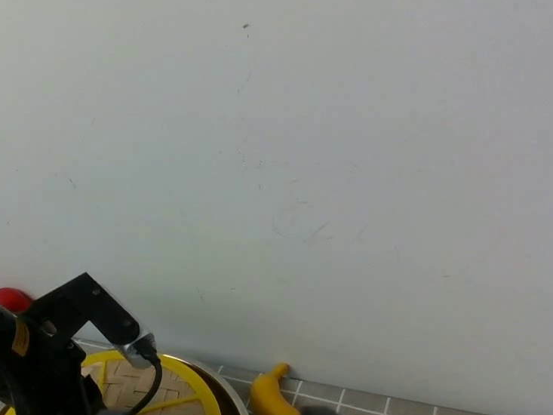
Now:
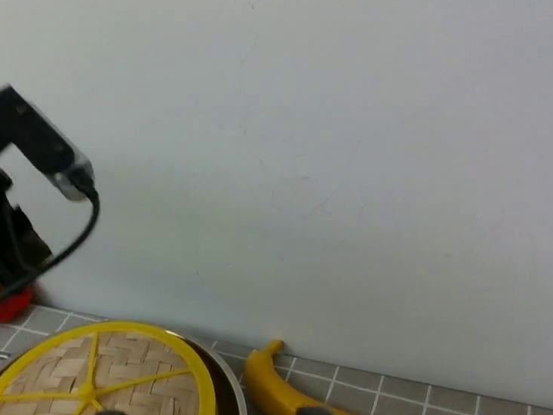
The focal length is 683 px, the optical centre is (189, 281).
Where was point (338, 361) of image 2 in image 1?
[344, 384]
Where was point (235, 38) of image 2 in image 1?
[233, 74]
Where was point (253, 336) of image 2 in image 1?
[259, 359]
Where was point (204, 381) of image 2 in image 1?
[212, 408]
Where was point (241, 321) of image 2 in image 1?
[246, 346]
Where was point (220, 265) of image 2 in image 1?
[225, 292]
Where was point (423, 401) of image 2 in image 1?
out of view
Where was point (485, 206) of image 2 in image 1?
[483, 230]
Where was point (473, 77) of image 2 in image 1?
[466, 106]
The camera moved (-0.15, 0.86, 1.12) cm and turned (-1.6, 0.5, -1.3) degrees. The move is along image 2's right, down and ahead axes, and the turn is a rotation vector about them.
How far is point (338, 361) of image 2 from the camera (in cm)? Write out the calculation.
Same point in image 1: (344, 384)
Lens distortion: small
With the camera's turn undone = (344, 384) rotated by (1.6, -0.5, 1.3) degrees = (335, 368)
Disparity in y = 368 - 361 = 7 px, too small to triangulate
Depth ≈ 75.9 cm
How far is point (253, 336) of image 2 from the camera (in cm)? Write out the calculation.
Same point in image 1: (259, 359)
Lens distortion: small
With the camera's turn undone = (259, 359) rotated by (1.6, -0.5, 1.3) degrees = (251, 341)
Disparity in y = 341 - 336 = 5 px, too small to triangulate
Depth ≈ 78.3 cm
